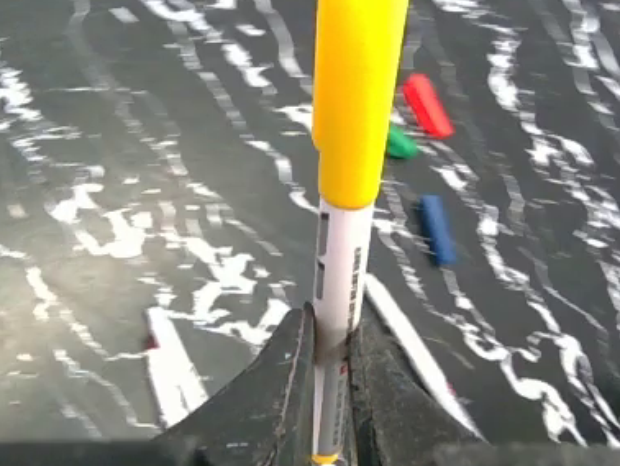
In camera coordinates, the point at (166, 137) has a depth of 13 inches.
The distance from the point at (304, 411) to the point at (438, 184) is 12 inches.
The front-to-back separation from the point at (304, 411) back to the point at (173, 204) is 8 inches.
